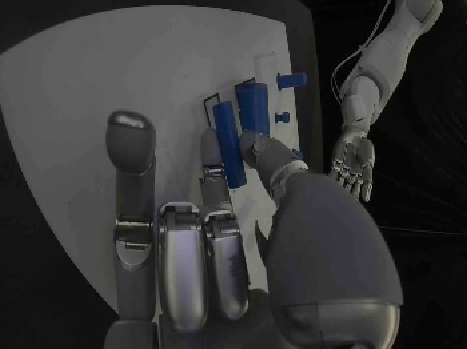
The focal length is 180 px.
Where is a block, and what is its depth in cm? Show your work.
Location: (254, 108)
Endpoints: (239, 108), (267, 106)
Size in pixels = sqrt((267 - 239)**2 + (108 - 106)**2) = 28 px
Actual size ~ 2.5 cm
Depth = focal length * actual size / size in pixels = 180 * 2.5 / 28 = 16.1 cm
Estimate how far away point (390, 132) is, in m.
0.738
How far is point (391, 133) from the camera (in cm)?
73.4
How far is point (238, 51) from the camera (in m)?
0.171
